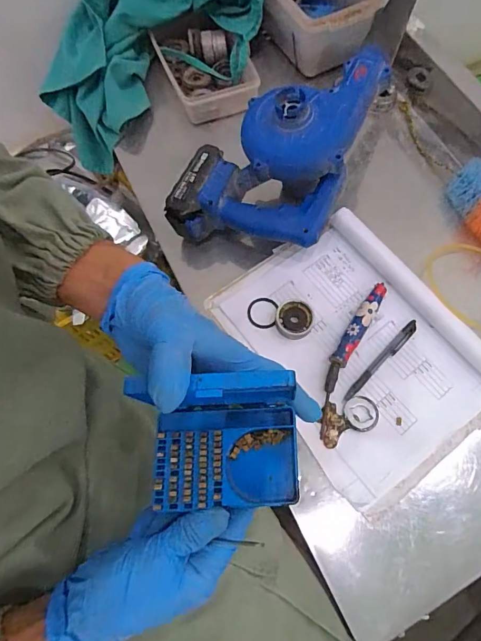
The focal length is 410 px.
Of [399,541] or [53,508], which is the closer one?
[53,508]

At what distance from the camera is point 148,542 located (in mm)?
295

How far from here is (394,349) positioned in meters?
0.495

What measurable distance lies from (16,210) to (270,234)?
0.281 m

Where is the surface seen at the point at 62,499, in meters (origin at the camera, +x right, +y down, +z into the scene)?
(-0.132, 0.139, 0.338)

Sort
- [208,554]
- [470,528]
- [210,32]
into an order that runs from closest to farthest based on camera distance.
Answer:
[208,554], [470,528], [210,32]

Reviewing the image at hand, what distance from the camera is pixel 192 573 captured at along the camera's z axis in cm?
29.1

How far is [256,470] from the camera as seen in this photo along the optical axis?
31.7 cm

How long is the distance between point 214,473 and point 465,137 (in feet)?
2.038

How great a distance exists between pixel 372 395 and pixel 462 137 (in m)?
0.445

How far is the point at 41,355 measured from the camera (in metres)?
0.311

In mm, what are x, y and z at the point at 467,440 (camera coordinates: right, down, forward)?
(270, 143, 450)

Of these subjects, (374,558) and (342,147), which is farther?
(342,147)

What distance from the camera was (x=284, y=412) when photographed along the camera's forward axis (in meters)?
0.312

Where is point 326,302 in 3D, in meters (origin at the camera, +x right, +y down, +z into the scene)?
(0.119, -0.022, 0.532)

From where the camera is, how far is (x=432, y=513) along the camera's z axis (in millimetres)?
428

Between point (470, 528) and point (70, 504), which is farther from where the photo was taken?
point (470, 528)

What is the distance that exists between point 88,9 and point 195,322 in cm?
64.4

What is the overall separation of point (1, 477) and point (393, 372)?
0.397 m

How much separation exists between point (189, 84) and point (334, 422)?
0.571 m

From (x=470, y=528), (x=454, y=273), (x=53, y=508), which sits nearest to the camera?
(x=53, y=508)

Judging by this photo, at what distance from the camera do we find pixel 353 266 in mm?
542

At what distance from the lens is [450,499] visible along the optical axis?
0.431m
